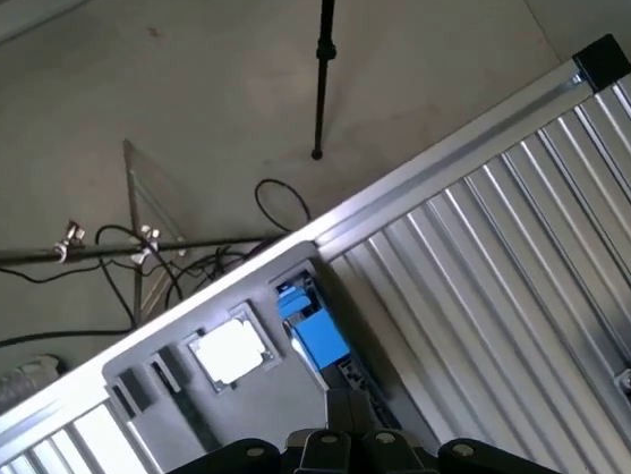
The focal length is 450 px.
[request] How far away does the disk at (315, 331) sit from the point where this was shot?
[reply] 0.223 metres.
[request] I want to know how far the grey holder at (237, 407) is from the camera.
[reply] 0.371 metres.
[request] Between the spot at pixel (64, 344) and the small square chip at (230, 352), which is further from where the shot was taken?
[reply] The spot at pixel (64, 344).
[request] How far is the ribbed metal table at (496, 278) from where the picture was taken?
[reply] 0.388 metres.
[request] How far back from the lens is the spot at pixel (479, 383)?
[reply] 0.386 metres.
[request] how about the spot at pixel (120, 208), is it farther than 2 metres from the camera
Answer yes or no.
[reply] No.
